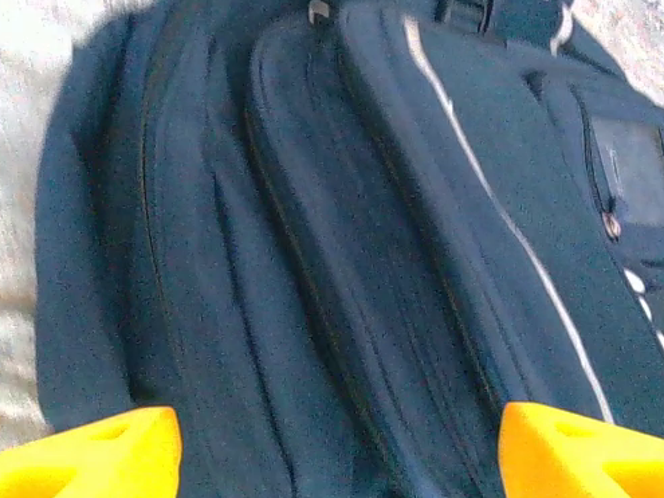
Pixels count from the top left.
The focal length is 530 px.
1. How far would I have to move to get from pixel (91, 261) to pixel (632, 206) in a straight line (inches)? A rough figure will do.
14
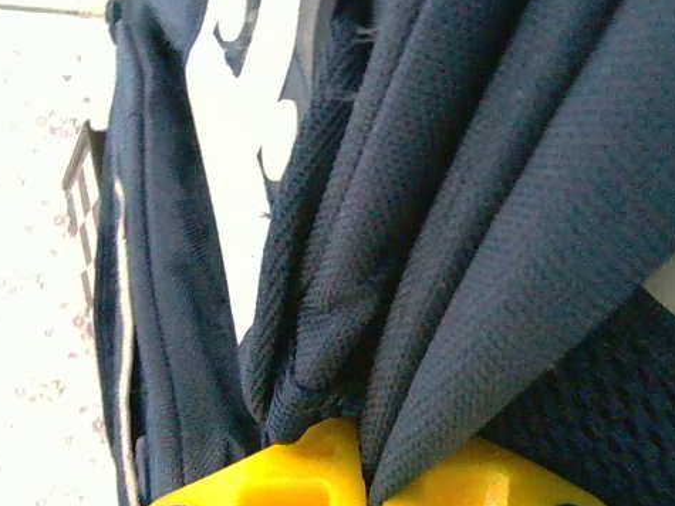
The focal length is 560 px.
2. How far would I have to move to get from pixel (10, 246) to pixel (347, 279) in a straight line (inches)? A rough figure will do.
25
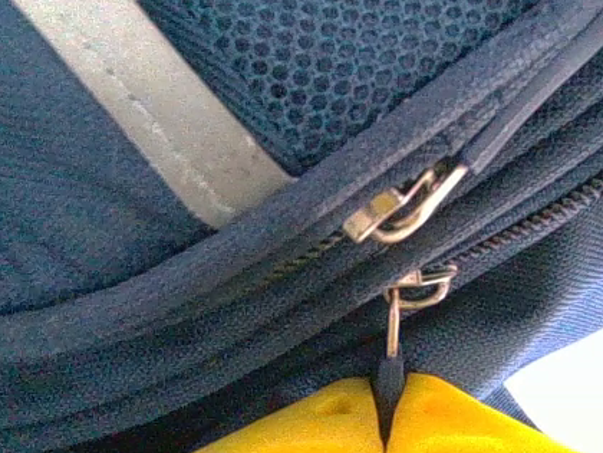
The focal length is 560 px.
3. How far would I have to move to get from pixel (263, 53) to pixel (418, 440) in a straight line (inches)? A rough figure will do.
2
